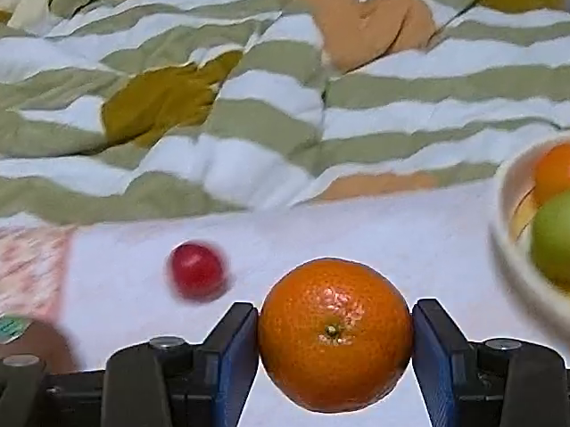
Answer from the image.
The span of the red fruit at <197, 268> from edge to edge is three centimetres.
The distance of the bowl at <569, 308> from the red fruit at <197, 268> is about twenty centimetres.
